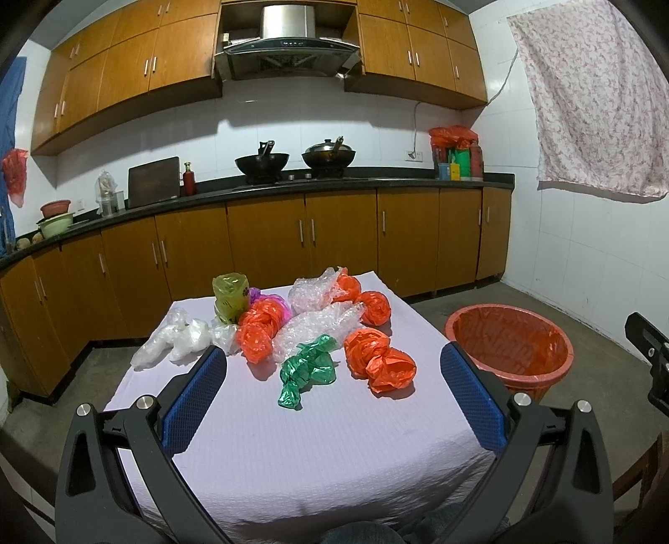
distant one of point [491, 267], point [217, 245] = point [491, 267]
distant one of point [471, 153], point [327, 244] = point [471, 153]
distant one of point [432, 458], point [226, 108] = point [226, 108]
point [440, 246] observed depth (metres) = 1.50
